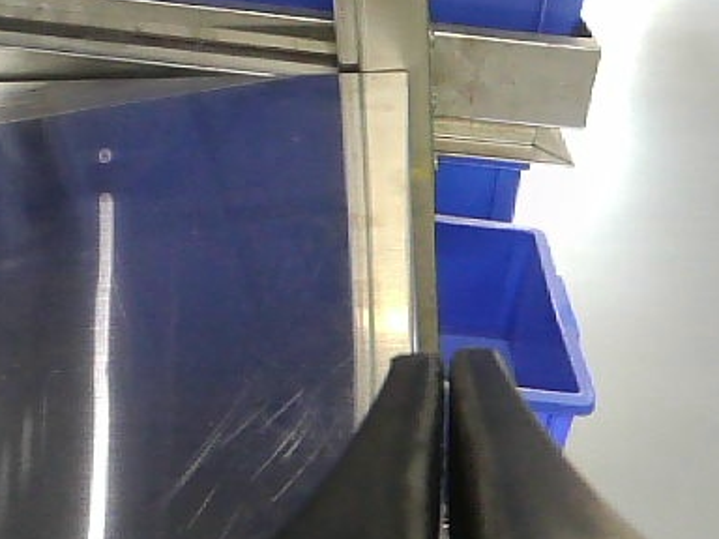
For this image, determine the depth of the spot at column 405, row 534. Answer: 7.8 cm
I want the one farther from the camera, the spot at column 66, row 459 or the spot at column 337, row 526. Answer: the spot at column 66, row 459
which of the spot at column 661, row 493 and the spot at column 317, row 233 does the camera see from farther away Answer: the spot at column 661, row 493
Estimate how far from the lens the spot at column 319, row 17 is. Answer: 64.9 cm
need distance the spot at column 319, row 17 to the spot at column 317, row 283 Answer: 29.9 cm
Please report the distance between the lens and the spot at column 317, row 283. Answer: 41.4 cm
